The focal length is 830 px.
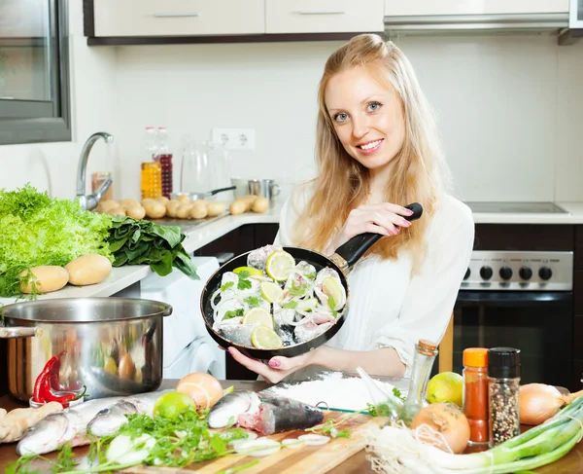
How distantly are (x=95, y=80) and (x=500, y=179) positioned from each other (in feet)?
5.76

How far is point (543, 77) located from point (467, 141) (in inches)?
15.9

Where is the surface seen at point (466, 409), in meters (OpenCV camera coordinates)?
(0.22, 0.22, 1.04)

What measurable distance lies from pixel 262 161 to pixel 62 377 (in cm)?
261

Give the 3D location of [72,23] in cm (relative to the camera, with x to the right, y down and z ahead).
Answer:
(-84, -82, 321)

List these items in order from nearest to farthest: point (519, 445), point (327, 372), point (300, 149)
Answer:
point (519, 445)
point (327, 372)
point (300, 149)

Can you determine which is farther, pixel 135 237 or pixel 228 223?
pixel 228 223

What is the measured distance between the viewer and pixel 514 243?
3014 mm

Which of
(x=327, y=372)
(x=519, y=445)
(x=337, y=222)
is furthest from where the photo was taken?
(x=337, y=222)

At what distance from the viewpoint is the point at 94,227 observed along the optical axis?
1.94 meters

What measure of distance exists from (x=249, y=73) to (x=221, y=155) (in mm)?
377

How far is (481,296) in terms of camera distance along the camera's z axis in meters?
3.02

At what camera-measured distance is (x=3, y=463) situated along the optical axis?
97 centimetres

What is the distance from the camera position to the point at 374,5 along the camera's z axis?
318 centimetres

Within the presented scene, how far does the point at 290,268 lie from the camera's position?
140 cm

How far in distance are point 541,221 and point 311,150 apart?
3.69 ft

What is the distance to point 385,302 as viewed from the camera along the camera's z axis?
5.77 feet

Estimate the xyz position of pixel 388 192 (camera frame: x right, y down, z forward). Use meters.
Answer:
(0.21, -0.10, 1.85)

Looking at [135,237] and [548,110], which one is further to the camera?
[548,110]

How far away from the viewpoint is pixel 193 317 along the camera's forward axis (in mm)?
2383

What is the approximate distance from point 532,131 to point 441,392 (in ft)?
8.58

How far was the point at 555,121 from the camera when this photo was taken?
11.5 ft
